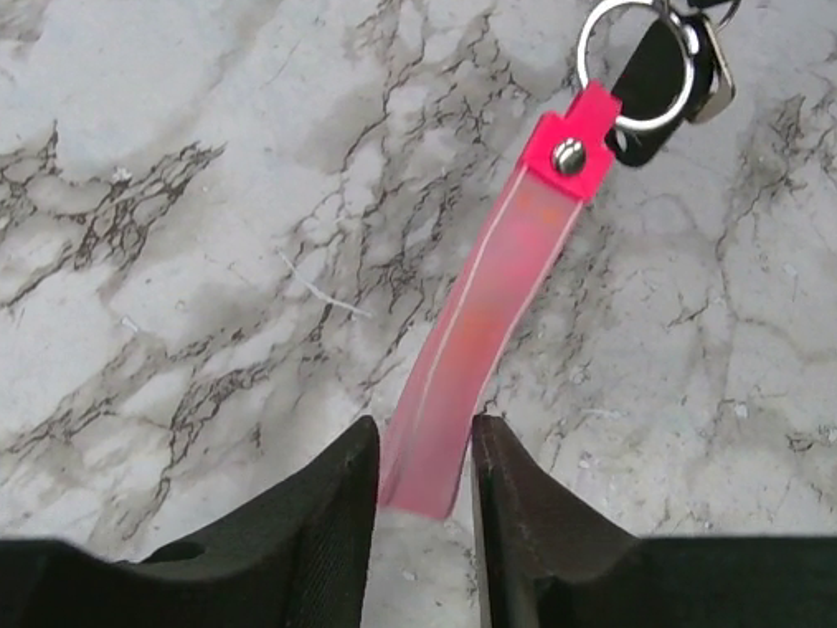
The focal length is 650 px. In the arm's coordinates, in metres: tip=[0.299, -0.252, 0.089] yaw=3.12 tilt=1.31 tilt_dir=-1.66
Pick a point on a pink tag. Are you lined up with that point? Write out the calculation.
Pink tag: at (529, 225)
Going straight down, the gripper lands at: (422, 435)
Offset right in the picture ~ 0.017 m
Offset up in the picture ~ 0.041 m
Picture right, in the arm's axes = (cos(yaw), sin(yaw)) = (cos(3.12), sin(3.12)) = (-1.000, 0.022)
Picture up, in the arm's axes = (-sin(yaw), cos(yaw)) = (-0.022, -1.000)
Move = offset right * picture right + offset up * picture up = 0.017 * (-1.000, 0.022) + 0.041 * (-0.022, -1.000) = (-0.018, -0.041) m
Target = tip + move = (0.299, -0.252) + (-0.018, -0.041) = (0.281, -0.293) m
Distance to move = sqrt((-0.018)**2 + (-0.041)**2) = 0.045 m
Lined up (within 0.02 m)? 0.045 >= 0.02, so no
